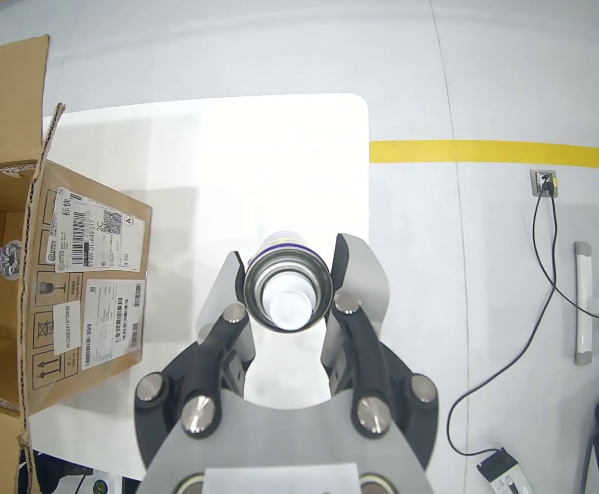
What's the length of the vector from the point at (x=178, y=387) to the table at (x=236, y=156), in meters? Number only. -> 0.334
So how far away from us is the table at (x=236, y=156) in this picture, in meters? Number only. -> 0.351
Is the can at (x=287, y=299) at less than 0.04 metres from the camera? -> nope
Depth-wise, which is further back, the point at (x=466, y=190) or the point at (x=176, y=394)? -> point at (x=466, y=190)
